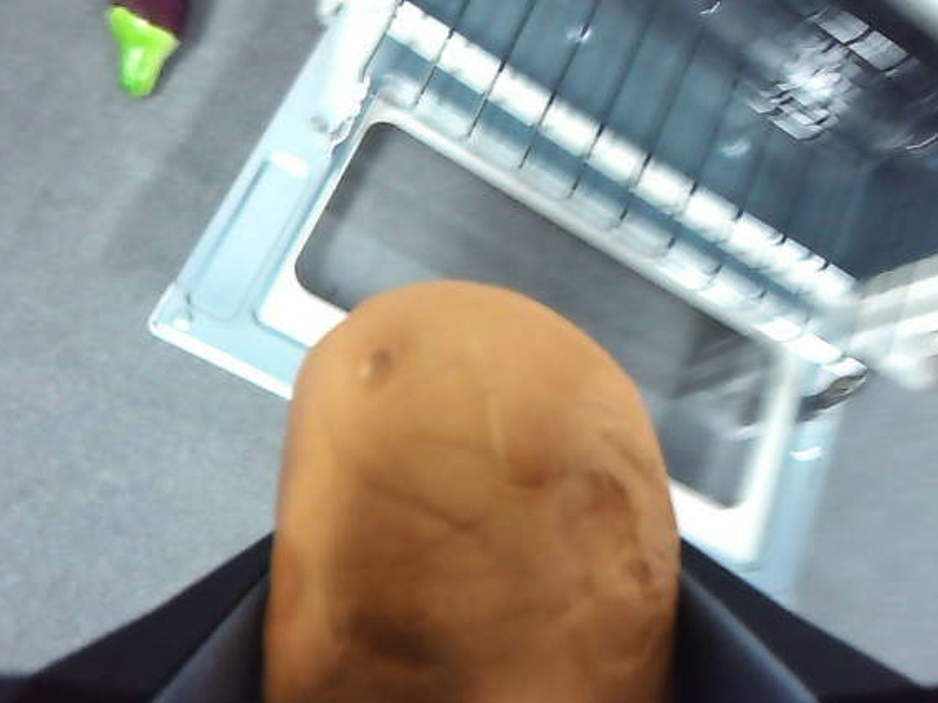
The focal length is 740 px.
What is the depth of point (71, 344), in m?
0.30
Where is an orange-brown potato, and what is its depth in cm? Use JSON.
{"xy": [475, 563], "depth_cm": 8.3}
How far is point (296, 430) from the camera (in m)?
0.10
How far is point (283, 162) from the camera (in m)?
0.30
